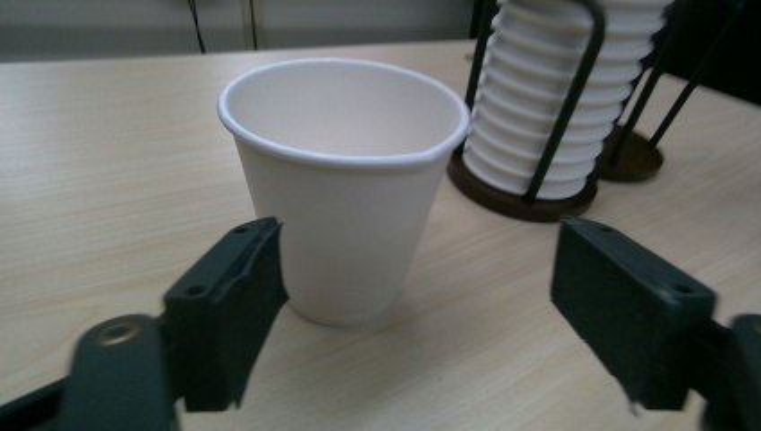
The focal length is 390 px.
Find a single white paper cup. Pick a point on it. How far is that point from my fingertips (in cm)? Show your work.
Where the fingertips would meet: at (414, 241), depth ≈ 11.4 cm
Single white paper cup: at (341, 180), depth ≈ 11.4 cm
Forward = object depth - fingertip depth = 11.4 - 11.4 = 0.0 cm
Right of the fingertips ≈ -2.1 cm
Down from the fingertips ≈ -1.8 cm
Total distance = √(forward² + right² + down²) = √(0.0² + (-2.1)² + (-1.8)²) = 2.8 cm
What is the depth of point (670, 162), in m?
0.340
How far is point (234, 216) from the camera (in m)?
0.230
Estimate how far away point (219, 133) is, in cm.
30.4
